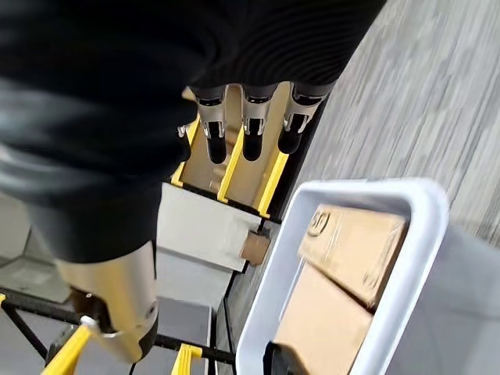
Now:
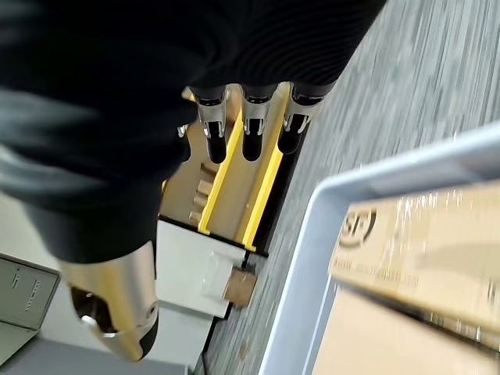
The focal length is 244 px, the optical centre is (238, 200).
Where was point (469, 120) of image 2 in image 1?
[464, 117]
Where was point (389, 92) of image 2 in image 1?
[405, 71]
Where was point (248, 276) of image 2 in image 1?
[262, 239]
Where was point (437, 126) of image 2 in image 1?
[438, 117]
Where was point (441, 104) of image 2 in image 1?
[446, 93]
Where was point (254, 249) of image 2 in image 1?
[268, 216]
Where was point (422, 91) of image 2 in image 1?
[433, 76]
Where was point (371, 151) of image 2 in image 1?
[380, 131]
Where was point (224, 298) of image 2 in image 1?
[241, 256]
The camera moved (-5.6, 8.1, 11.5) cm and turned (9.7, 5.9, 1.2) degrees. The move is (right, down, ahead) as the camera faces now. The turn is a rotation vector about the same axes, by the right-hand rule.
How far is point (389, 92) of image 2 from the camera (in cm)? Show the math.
Match in image 1: (405, 71)
Lens distortion: small
Without the rotation = (405, 71) rotated by (-9.7, -5.9, -1.2) degrees = (359, 123)
Disparity in y = 123 - 92 = 31 px
Pixels from centre = 123 - 200 = -77 px
Depth = (focal length · move down - pixels from centre · move ahead) / disparity = (244 · 8.1 - (-77) · 11.5) / 31 = (1976.4 - (-885.5)) / 31 = 2861.9 / 31 = 92.3 cm
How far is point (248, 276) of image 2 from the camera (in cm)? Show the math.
Match in image 1: (262, 239)
Lens distortion: small
Without the rotation = (262, 239) rotated by (-9.7, -5.9, -1.2) degrees = (239, 282)
Disparity in x = 239 - 248 = -9 px, too small to triangulate
Depth by eye ≈ 152.2 cm
